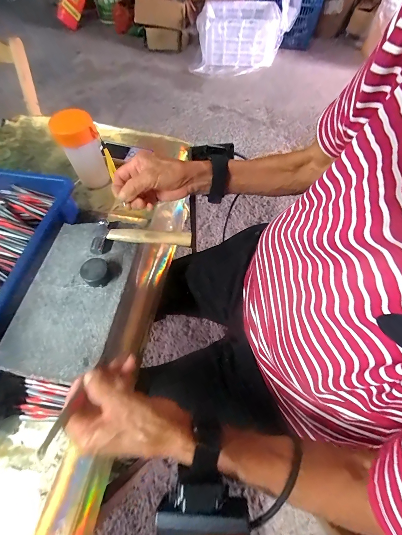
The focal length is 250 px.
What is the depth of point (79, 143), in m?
0.460
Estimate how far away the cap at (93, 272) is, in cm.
36.3
